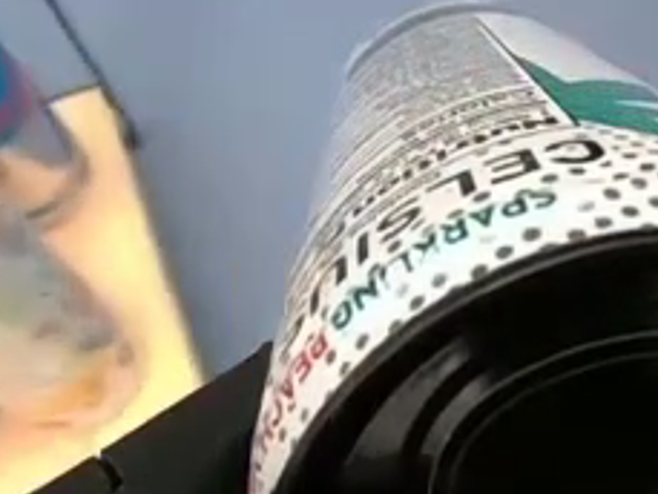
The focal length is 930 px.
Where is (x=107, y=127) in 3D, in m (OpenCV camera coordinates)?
(-0.102, -0.057, 0.459)

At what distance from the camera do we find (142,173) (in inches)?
19.57

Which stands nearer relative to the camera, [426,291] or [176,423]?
[426,291]

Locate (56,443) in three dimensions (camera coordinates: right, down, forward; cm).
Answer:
(-10.7, 7.9, 39.9)

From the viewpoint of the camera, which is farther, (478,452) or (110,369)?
(110,369)

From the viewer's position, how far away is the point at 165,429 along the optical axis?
8.5 centimetres

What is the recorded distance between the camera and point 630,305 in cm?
6.4

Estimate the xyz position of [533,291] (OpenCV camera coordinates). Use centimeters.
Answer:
(1.4, 0.3, 6.1)

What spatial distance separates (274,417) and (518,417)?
0.02 metres

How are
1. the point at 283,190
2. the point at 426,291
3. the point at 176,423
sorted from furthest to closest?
the point at 283,190, the point at 176,423, the point at 426,291

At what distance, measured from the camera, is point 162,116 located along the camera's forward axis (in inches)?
20.11

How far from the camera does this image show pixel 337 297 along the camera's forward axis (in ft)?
0.23

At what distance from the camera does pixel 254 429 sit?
0.08 metres

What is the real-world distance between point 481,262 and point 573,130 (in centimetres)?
2.0

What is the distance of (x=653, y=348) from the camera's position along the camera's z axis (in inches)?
2.61

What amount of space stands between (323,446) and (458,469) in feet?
0.04

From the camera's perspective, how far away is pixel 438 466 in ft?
0.23

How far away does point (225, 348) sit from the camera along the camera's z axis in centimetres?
45.2

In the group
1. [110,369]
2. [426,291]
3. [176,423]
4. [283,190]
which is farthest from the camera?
[283,190]

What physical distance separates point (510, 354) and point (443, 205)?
1.3 cm
